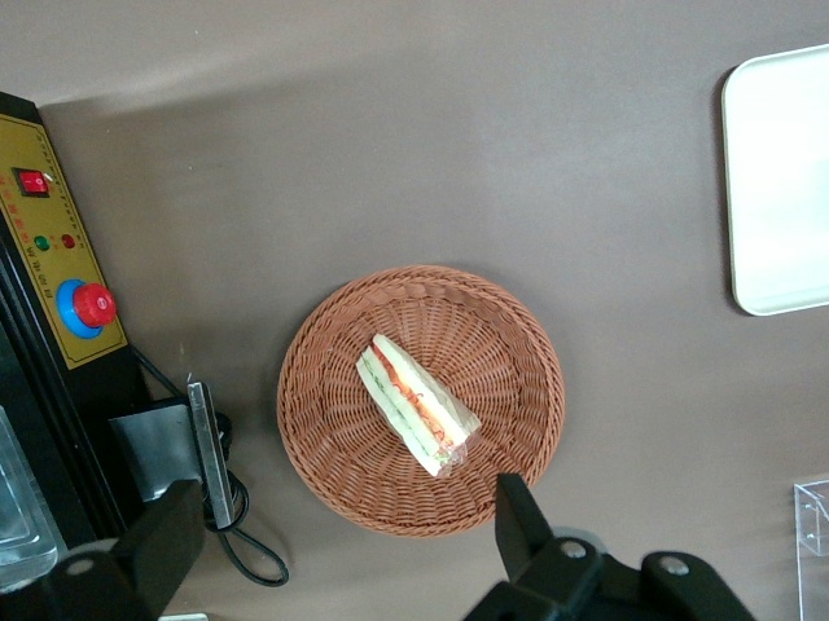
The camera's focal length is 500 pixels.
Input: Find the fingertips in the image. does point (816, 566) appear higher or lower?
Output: Lower
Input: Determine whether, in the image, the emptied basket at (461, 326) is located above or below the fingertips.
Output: Above
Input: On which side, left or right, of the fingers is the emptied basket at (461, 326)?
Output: Right
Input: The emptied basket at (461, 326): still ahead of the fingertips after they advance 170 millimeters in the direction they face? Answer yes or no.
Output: Yes
